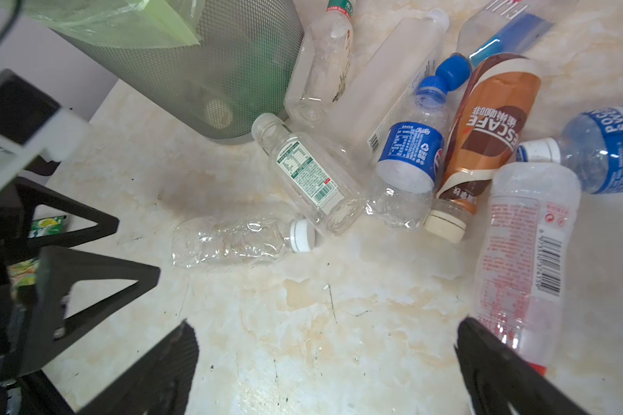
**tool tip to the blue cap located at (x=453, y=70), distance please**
27.8 cm, roughly.

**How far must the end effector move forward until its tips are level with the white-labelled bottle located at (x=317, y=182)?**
Around 16.6 cm to go.

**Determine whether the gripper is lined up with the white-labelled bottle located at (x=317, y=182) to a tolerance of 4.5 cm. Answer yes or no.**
Yes.

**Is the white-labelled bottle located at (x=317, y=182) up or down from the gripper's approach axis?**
Go down.

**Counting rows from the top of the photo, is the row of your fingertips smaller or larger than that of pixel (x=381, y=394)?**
The row number is smaller for the fingertips.

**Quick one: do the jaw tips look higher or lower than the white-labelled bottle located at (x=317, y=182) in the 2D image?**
In the 2D image, the jaw tips appear lower than the white-labelled bottle located at (x=317, y=182).

